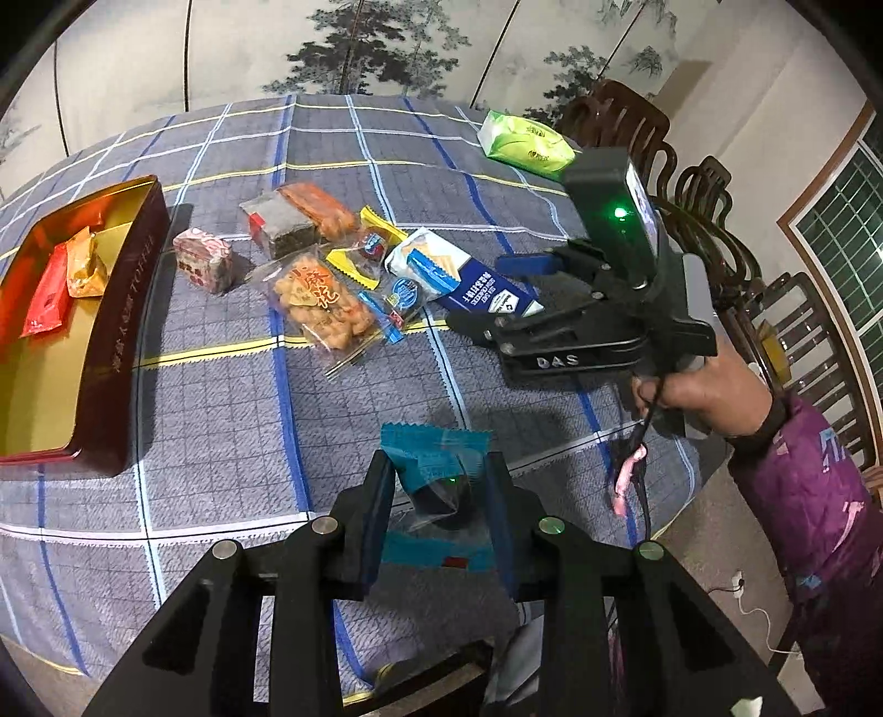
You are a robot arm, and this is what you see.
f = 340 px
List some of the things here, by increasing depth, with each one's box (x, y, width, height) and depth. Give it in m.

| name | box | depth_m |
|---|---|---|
| pink wrapped candy | [173, 228, 60, 66] | 0.173 |
| clear bag of snacks | [246, 246, 141, 130] | 0.196 |
| yellow snack packet | [325, 206, 83, 84] | 0.228 |
| blue white packet | [385, 227, 158, 88] | 0.229 |
| clear bag of snacks | [275, 183, 85, 60] | 0.230 |
| brown wooden chair | [556, 79, 121, 117] | 0.971 |

